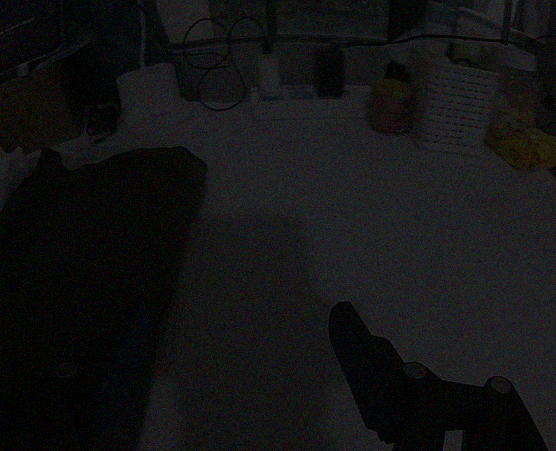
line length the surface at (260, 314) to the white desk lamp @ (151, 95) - 355mm
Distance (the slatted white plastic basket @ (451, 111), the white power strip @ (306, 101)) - 187mm
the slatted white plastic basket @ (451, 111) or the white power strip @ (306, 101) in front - the slatted white plastic basket
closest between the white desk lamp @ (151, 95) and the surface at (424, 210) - the surface at (424, 210)
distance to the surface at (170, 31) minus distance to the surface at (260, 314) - 193mm
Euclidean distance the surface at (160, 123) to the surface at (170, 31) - 155mm
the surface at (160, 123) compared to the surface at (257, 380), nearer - the surface at (257, 380)
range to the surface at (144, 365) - 173mm
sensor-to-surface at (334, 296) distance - 218mm
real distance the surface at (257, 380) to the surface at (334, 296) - 78mm
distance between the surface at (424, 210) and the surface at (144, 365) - 263mm
